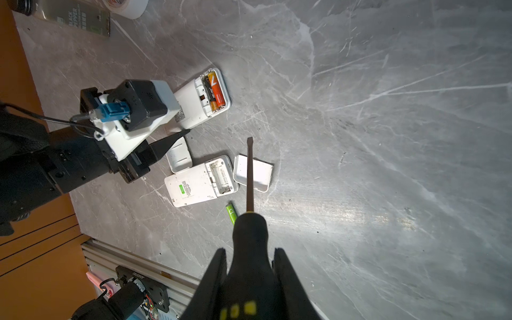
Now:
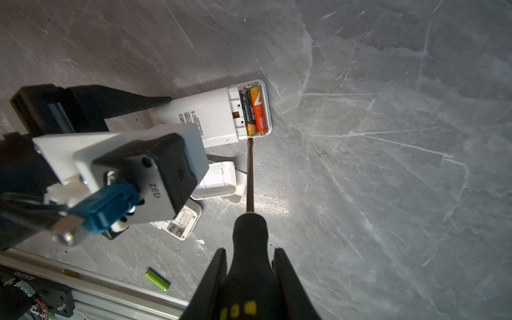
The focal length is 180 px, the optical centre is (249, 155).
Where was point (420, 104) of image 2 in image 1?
[447, 39]
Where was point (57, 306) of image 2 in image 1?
[158, 300]
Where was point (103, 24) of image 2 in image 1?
[165, 78]
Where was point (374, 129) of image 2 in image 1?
[398, 84]
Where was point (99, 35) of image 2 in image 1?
hidden
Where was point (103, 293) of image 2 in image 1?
[187, 291]
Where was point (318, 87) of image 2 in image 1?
[325, 65]
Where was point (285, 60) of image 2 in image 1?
[289, 53]
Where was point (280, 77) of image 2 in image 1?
[288, 68]
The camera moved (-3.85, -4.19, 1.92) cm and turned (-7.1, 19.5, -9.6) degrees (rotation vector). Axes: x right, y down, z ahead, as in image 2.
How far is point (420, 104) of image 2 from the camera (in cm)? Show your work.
Match in image 1: (447, 39)
Lens distortion: small, but non-square pixels can throw off triangulation
Depth ~ 16.8 cm
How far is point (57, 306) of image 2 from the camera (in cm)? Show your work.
Match in image 1: (158, 300)
Lens distortion: small, but non-square pixels can throw off triangulation
Depth ~ 34.9 cm
